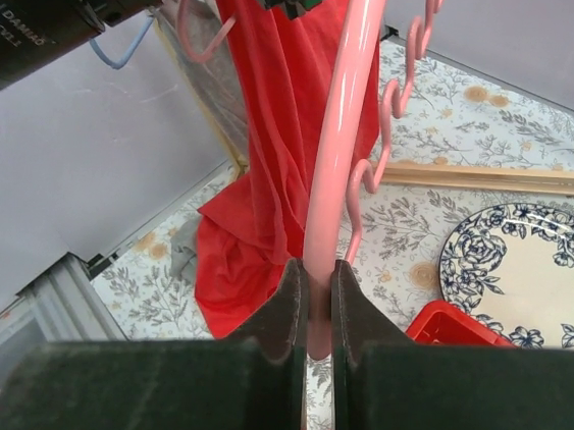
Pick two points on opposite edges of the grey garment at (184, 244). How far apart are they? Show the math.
Real span: about 8.2 cm
Edge pixels: (181, 278), (187, 223)
Span in pixels = sqrt((187 - 181)^2 + (278 - 223)^2) = 55 px
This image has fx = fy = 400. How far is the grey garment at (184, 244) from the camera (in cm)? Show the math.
Depth = focal length * real span / span in pixels = 400 * 8.2 / 55 = 59.6 cm
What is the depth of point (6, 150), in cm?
49.9
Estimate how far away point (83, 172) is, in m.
0.583
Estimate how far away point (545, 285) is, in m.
0.486
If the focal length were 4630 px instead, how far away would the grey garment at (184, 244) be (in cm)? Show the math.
Depth = focal length * real span / span in pixels = 4630 * 8.2 / 55 = 690.3 cm
